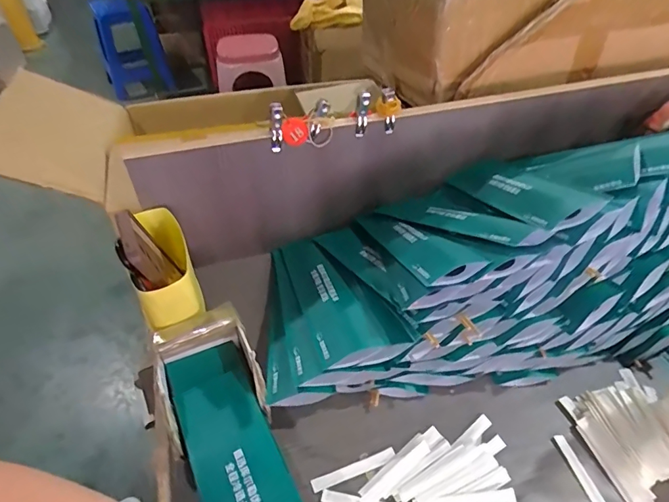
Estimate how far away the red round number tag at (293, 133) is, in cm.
58.0
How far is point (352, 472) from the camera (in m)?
0.46
